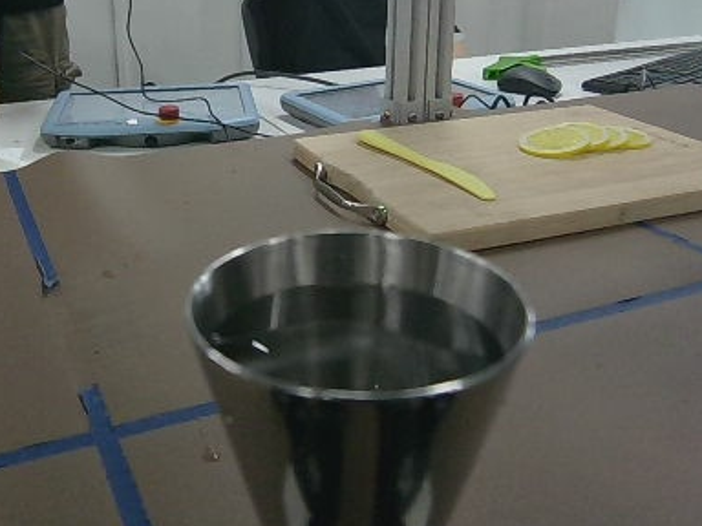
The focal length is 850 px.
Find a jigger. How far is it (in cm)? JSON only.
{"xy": [355, 402], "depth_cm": 15.4}
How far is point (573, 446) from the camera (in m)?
0.37
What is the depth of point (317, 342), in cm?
20.2
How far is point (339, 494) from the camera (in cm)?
16.4
